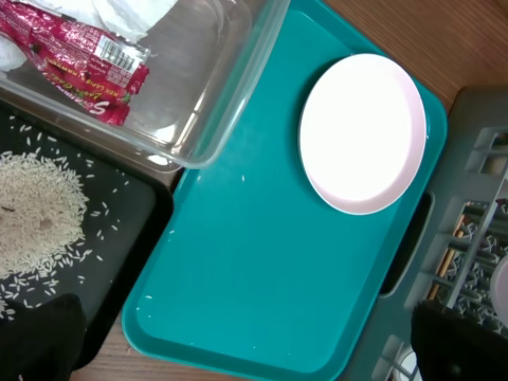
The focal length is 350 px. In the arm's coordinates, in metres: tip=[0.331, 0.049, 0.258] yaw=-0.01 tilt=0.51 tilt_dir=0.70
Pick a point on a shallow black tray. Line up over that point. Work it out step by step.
Shallow black tray: pixel (141, 204)
Spot straight below the gripper: (144, 192)
Offset right in the picture ≈ -0.003 m
Offset up in the picture ≈ -0.013 m
Picture right, in the arm's axes = (cos(yaw), sin(yaw)) = (cos(-0.01), sin(-0.01)) = (1.000, -0.010)
Picture up, in the arm's axes = (-sin(yaw), cos(yaw)) = (0.010, 1.000)
Move = offset right * picture right + offset up * picture up = -0.003 * (1.000, -0.010) + (-0.013) * (0.010, 1.000) = (-0.003, -0.013) m
Goal = tip + move = (0.331, 0.049) + (-0.003, -0.013) = (0.328, 0.036) m
Length of the move = sqrt((-0.003)^2 + (-0.013)^2) = 0.013 m
Lined up before the move (within 0.02 m)? 0.013 < 0.02, so yes
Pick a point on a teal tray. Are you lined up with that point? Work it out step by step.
Teal tray: pixel (252, 297)
Spot straight below the gripper: (144, 192)
Offset right in the picture ≈ 0.117 m
Offset up in the picture ≈ -0.129 m
Picture right, in the arm's axes = (cos(yaw), sin(yaw)) = (cos(-0.01), sin(-0.01)) = (1.000, -0.010)
Picture up, in the arm's axes = (-sin(yaw), cos(yaw)) = (0.010, 1.000)
Move = offset right * picture right + offset up * picture up = 0.117 * (1.000, -0.010) + (-0.129) * (0.010, 1.000) = (0.116, -0.130) m
Goal = tip + move = (0.331, 0.049) + (0.116, -0.130) = (0.447, -0.081) m
Length of the move = sqrt(0.116^2 + (-0.130)^2) = 0.174 m
Lined up (within 0.02 m)? 0.174 >= 0.02, so no
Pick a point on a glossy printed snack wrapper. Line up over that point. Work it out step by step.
Glossy printed snack wrapper: pixel (87, 62)
Spot straight below the gripper: (144, 192)
Offset right in the picture ≈ -0.045 m
Offset up in the picture ≈ 0.110 m
Picture right, in the arm's axes = (cos(yaw), sin(yaw)) = (cos(-0.01), sin(-0.01)) = (1.000, -0.010)
Picture up, in the arm's axes = (-sin(yaw), cos(yaw)) = (0.010, 1.000)
Move = offset right * picture right + offset up * picture up = -0.045 * (1.000, -0.010) + 0.110 * (0.010, 1.000) = (-0.044, 0.110) m
Goal = tip + move = (0.331, 0.049) + (-0.044, 0.110) = (0.287, 0.159) m
Length of the move = sqrt((-0.044)^2 + 0.110^2) = 0.118 m
Lined up before the move (within 0.02 m)? 0.118 >= 0.02, so no
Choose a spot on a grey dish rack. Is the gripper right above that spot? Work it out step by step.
Grey dish rack: pixel (468, 227)
Spot straight below the gripper: (144, 192)
Offset right in the picture ≈ 0.357 m
Offset up in the picture ≈ -0.045 m
Picture right, in the arm's axes = (cos(yaw), sin(yaw)) = (cos(-0.01), sin(-0.01)) = (1.000, -0.010)
Picture up, in the arm's axes = (-sin(yaw), cos(yaw)) = (0.010, 1.000)
Move = offset right * picture right + offset up * picture up = 0.357 * (1.000, -0.010) + (-0.045) * (0.010, 1.000) = (0.357, -0.049) m
Goal = tip + move = (0.331, 0.049) + (0.357, -0.049) = (0.688, 0.000) m
Length of the move = sqrt(0.357^2 + (-0.049)^2) = 0.360 m
Lined up (within 0.02 m)? 0.360 >= 0.02, so no
